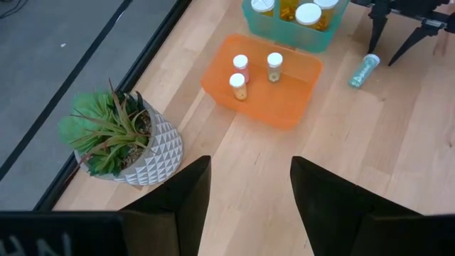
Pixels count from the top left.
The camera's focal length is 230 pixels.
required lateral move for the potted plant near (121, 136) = Left.
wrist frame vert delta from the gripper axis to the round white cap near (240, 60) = Up by 3.2 cm.
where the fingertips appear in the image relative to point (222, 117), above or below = Below.
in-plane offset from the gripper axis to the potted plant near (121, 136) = Left by 15.1 cm, down by 5.3 cm.
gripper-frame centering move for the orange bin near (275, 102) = Right by 7.8 cm, down by 4.7 cm.
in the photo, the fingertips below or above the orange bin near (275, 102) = Below.
